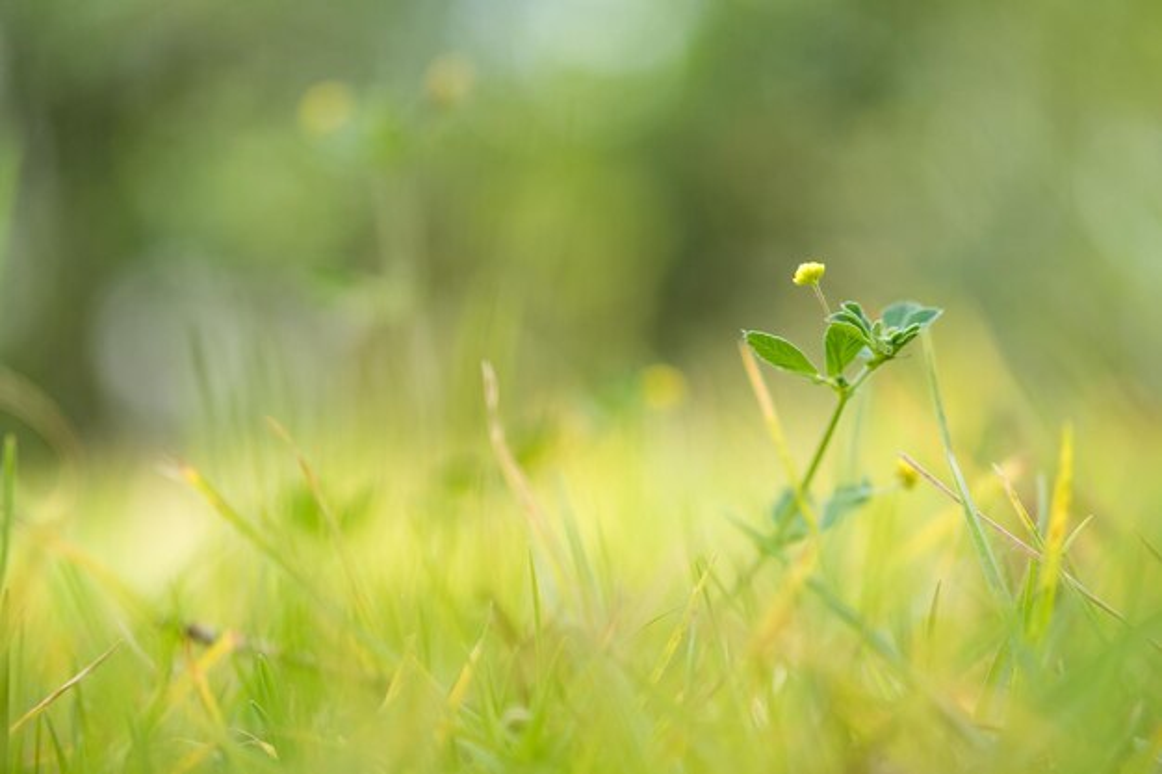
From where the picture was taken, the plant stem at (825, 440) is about 11.6 in away.
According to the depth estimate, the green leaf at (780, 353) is 12.0 in from the camera.
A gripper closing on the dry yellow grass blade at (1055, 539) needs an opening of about 0.1 in.
